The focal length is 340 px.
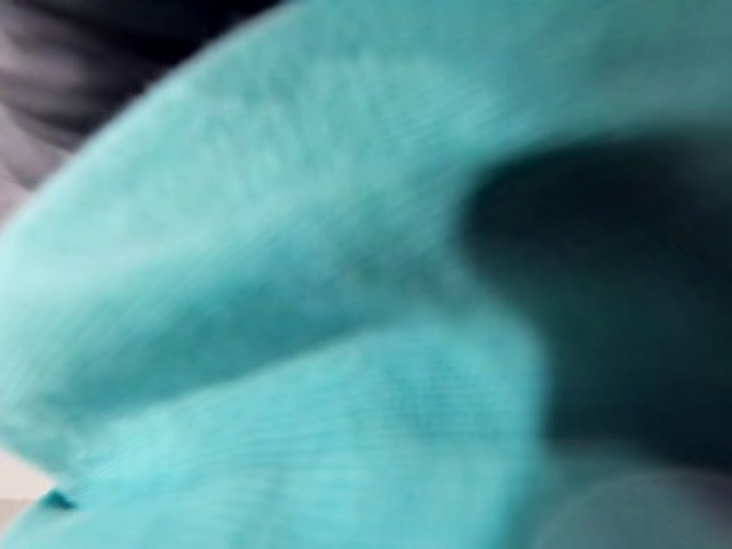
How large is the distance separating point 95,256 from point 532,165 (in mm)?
55

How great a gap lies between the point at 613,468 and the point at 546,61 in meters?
0.04

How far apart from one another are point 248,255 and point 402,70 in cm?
2.6

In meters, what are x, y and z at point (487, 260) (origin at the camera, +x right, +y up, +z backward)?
(0.015, 0.003, -0.041)

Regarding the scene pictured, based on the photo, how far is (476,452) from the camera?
0.04 m

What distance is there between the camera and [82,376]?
0.04 m

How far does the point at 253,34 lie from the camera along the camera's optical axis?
38 mm

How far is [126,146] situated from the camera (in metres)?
0.04

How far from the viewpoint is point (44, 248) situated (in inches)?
1.73

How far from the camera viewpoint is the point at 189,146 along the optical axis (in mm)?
41

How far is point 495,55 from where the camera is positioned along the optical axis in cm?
3.5

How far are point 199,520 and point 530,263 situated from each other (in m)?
0.05

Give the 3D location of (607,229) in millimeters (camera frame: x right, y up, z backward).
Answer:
(29, 7, -40)

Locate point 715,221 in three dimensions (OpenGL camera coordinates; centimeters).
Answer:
(4.0, 0.7, -3.8)

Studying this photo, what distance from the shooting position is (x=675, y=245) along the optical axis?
0.04 meters

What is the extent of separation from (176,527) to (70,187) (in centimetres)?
4.9

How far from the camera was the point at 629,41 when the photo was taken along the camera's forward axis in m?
0.04
